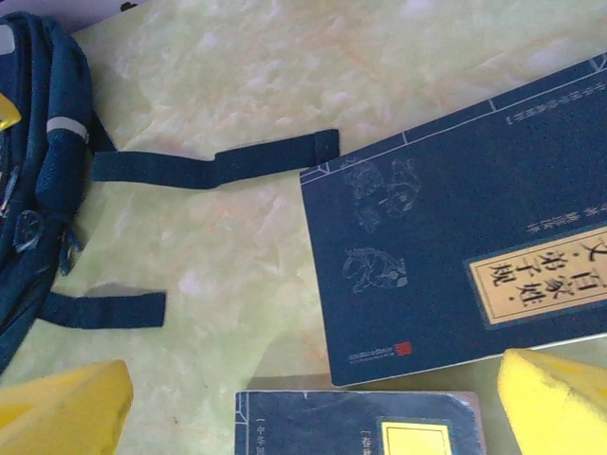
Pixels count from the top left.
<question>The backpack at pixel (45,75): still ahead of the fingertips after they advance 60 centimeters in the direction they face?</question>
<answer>no</answer>
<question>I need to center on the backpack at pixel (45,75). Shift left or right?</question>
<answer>left</answer>
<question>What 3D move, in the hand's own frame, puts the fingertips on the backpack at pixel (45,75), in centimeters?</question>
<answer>left 23.7 centimeters, up 5.9 centimeters, forward 28.7 centimeters</answer>
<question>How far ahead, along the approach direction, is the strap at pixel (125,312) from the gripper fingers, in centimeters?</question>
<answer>15.6 centimeters</answer>
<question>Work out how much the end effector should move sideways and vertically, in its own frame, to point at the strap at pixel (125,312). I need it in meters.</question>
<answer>left 0.139 meters, down 0.102 meters</answer>
